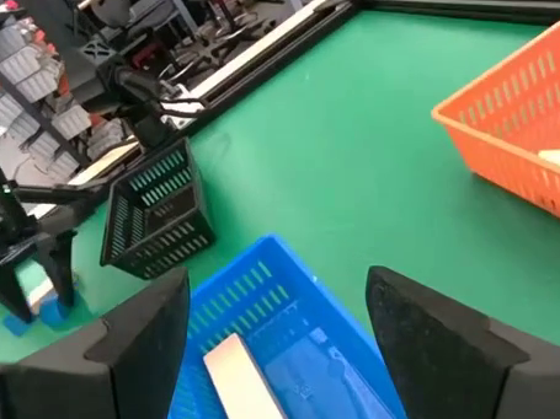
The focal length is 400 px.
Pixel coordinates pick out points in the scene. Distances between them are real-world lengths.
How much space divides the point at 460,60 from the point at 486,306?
0.259 meters

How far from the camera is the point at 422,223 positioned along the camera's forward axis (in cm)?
28.5

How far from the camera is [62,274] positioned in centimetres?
38.2

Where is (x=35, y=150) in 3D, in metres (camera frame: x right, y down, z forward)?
(-1.434, -0.347, 2.182)

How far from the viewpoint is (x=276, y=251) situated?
259 millimetres

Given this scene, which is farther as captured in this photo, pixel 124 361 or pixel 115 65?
pixel 115 65

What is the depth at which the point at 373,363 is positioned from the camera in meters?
0.194

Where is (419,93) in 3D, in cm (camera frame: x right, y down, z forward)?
(12.8, -10.8, 38.6)

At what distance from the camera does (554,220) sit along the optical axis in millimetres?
246

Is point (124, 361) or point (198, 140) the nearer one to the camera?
point (124, 361)

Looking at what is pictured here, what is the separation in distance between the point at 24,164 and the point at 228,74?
3.044 m

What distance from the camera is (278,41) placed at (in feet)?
1.987

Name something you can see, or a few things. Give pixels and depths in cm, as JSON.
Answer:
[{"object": "tan bar", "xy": [239, 372], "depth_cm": 24.3}]

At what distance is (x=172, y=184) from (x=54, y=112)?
7.280 feet

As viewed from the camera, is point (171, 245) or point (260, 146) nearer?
point (171, 245)

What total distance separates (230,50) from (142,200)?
3.039 meters

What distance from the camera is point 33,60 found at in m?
1.999

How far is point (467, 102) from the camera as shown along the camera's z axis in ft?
0.905
